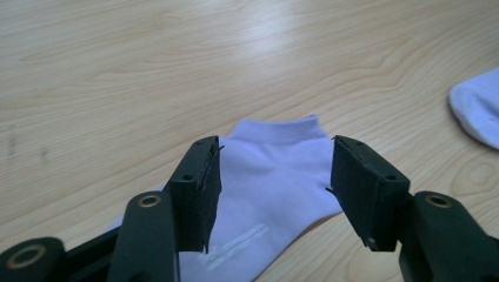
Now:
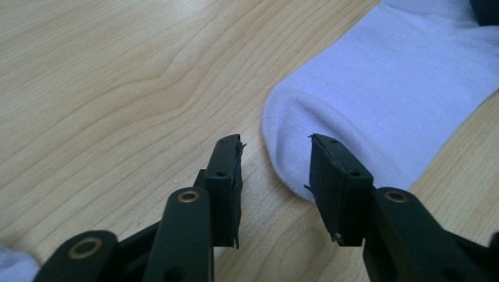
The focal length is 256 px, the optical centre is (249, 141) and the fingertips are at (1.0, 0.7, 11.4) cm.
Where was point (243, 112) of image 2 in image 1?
[434, 96]
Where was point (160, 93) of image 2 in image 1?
[379, 76]
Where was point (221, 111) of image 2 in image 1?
[419, 93]
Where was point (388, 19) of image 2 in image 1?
out of view
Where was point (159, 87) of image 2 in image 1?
[377, 73]
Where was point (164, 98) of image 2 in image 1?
[382, 79]
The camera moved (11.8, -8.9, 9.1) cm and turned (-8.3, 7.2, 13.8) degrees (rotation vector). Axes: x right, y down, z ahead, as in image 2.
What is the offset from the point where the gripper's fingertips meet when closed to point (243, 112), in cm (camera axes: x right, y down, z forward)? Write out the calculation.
Match in image 1: (434, 96)
Lens distortion: small
Without the rotation = (434, 96) rotated by (8.3, -7.2, -13.8) degrees = (377, 23)
Shift in x = 377 - 243 = 134 px
Pixels from centre = 377 - 249 = 128 px
Depth = (focal length * move right - pixels from centre * move ahead) / shift = (256 * 11.8 - 128 * 9.1) / 134 = (3020.8 - 1164.8) / 134 = 1856 / 134 = 13.9 cm
Right of the camera = (x - centre x) * depth / focal length = (243 - 249) * 13.9 / 256 = -0.3 cm
Down from the camera = (y - centre y) * depth / focal length = (112 - 141) * 13.9 / 256 = -1.6 cm
Offset = (right, down, depth) - fingertips = (-0.3, -1.6, 13.9) - (1.0, 0.7, 11.4) = (-1.3, -2.3, 2.5) cm
If I closed now, would that point be between the fingertips? no
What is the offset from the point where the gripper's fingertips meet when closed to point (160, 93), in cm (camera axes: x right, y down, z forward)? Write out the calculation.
Match in image 1: (379, 76)
Lens distortion: small
Without the rotation = (379, 76) rotated by (8.3, -7.2, -13.8) degrees = (324, 13)
Shift in x = 324 - 160 = 164 px
Pixels from centre = 324 - 249 = 75 px
Depth = (focal length * move right - pixels from centre * move ahead) / shift = (256 * 11.8 - 75 * 9.1) / 164 = (3020.8 - 682.5) / 164 = 2338.3 / 164 = 14.3 cm
Right of the camera = (x - centre x) * depth / focal length = (160 - 249) * 14.3 / 256 = -5.0 cm
Down from the camera = (y - centre y) * depth / focal length = (93 - 141) * 14.3 / 256 = -2.7 cm
Offset = (right, down, depth) - fingertips = (-5.0, -2.7, 14.3) - (1.0, 0.7, 11.4) = (-6.0, -3.4, 2.9) cm
If I closed now, would that point be between the fingertips? no
